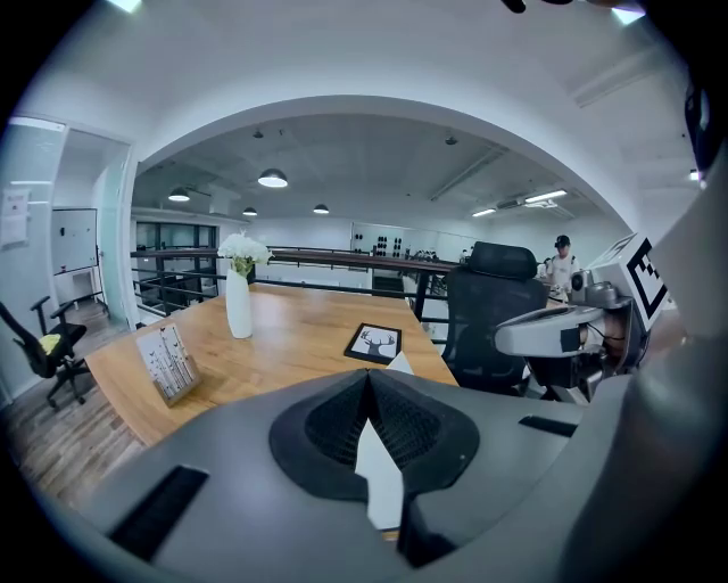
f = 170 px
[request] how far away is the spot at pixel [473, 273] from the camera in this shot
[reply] 77.0 centimeters.
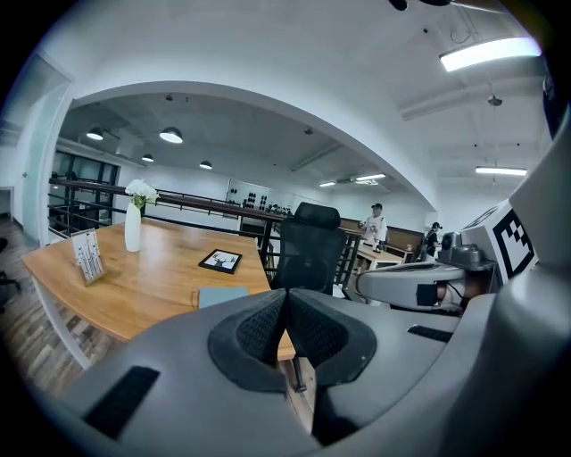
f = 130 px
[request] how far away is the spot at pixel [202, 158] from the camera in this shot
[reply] 483.6 centimeters.
